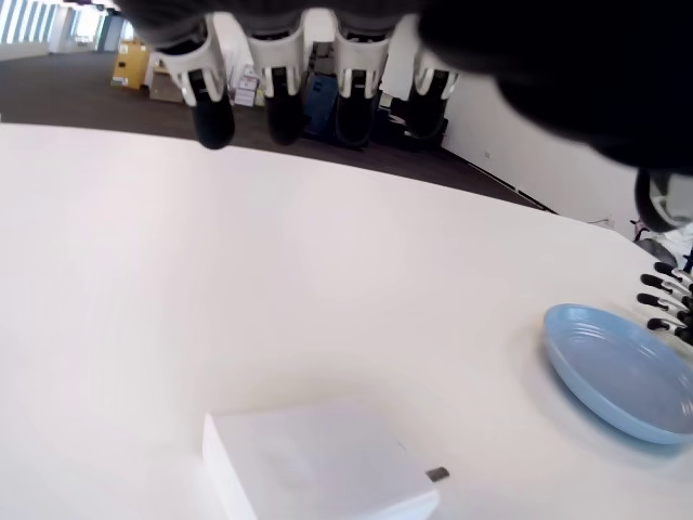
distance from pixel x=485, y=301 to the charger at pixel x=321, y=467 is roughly 25.4 cm
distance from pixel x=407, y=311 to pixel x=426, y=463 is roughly 13.4 cm
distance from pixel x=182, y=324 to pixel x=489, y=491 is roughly 16.9 cm
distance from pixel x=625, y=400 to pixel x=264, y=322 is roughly 24.9 cm
